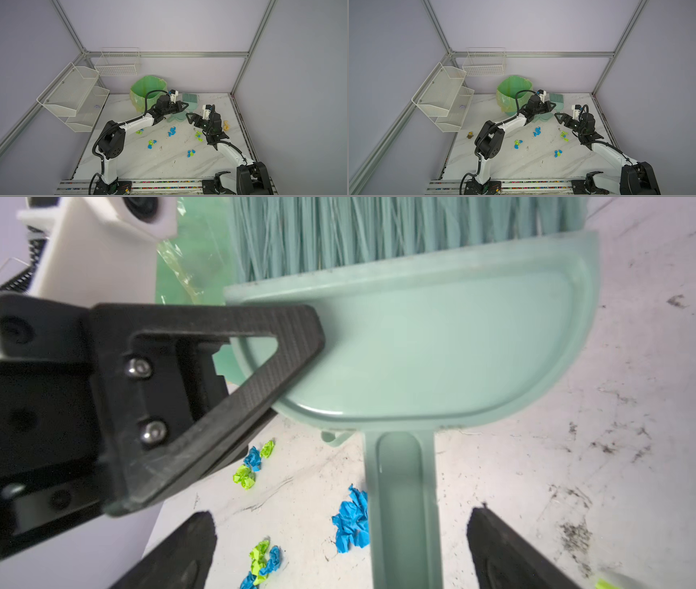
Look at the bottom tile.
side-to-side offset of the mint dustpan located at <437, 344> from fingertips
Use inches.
right: 1.3 in

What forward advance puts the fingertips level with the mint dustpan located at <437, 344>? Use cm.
roughly 1.8 cm

